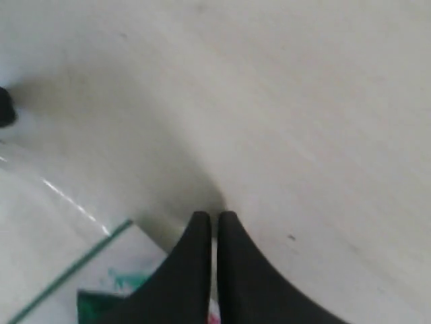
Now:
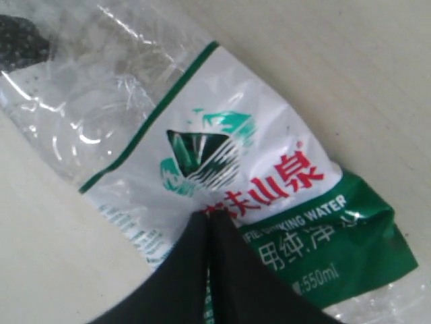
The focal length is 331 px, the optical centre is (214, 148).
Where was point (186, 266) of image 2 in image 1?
on the gripper
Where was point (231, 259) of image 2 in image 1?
on the gripper
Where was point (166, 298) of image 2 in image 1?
on the gripper
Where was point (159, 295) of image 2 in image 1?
on the gripper
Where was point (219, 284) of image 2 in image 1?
on the gripper
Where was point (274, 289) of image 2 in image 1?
on the gripper
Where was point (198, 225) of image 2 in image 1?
on the gripper
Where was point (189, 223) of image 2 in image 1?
on the gripper
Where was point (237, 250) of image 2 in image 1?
on the gripper
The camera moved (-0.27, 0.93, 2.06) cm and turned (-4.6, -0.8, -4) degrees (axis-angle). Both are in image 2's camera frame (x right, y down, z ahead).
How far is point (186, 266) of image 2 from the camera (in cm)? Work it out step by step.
In image 1: it moves with the camera, so can't triangulate
Depth by eye ≈ 8.0 cm
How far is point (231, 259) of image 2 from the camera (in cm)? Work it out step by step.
In image 1: it moves with the camera, so can't triangulate
Depth by eye ≈ 8.5 cm
